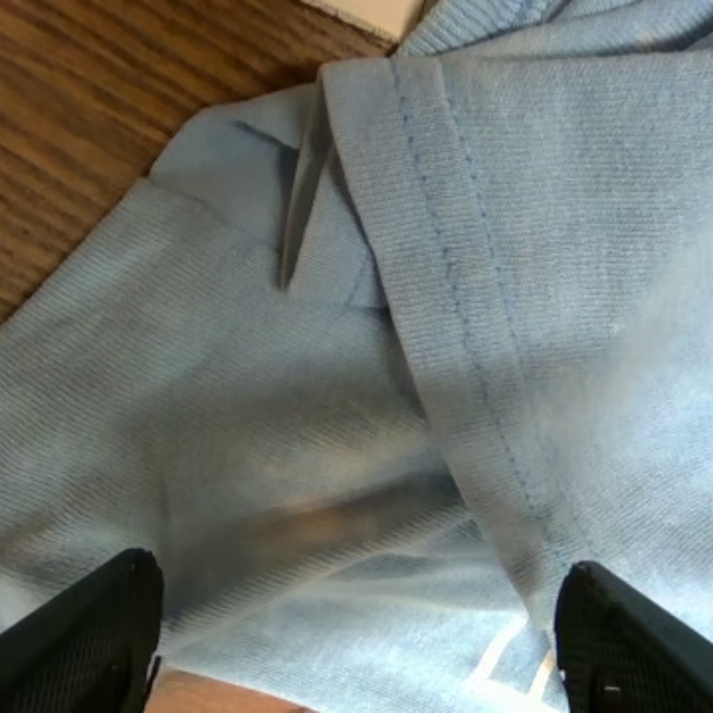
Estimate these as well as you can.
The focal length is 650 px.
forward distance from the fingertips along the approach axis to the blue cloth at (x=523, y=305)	0.5 in
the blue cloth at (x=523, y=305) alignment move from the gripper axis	right 0.9 in; up 1.6 in
